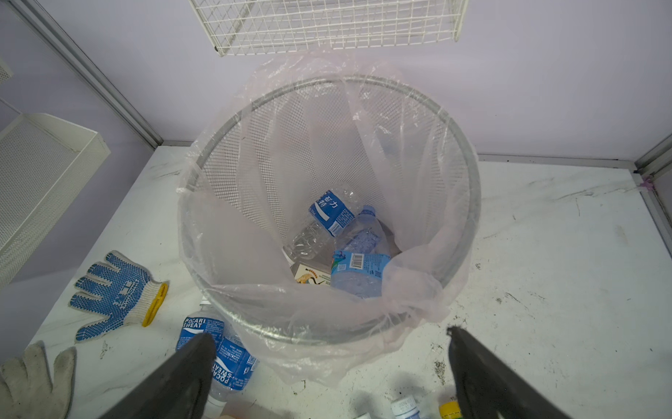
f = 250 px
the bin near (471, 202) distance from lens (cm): 19.2
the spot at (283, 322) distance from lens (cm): 16.0
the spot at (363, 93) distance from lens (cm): 28.2
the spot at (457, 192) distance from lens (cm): 21.1
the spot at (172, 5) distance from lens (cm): 40.6
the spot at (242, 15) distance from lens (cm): 30.8
